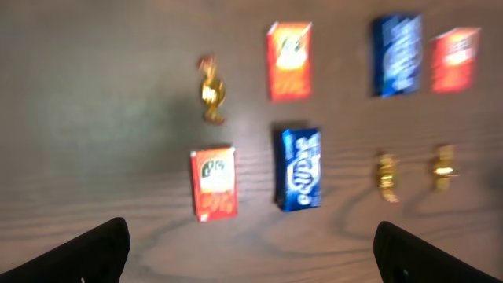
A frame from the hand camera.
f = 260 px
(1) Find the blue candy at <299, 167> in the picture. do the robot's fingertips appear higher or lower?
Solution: lower
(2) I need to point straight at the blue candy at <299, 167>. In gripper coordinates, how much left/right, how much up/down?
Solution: 1.5 inches right and 1.9 inches down
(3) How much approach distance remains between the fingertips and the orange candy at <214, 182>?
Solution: about 4.5 inches
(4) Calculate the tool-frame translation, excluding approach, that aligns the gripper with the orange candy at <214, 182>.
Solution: 1.4 inches left and 2.3 inches down
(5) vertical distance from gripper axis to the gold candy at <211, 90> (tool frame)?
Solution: 0.6 inches up
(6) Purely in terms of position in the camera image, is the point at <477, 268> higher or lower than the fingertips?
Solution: lower
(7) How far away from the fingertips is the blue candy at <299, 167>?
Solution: about 5.5 inches
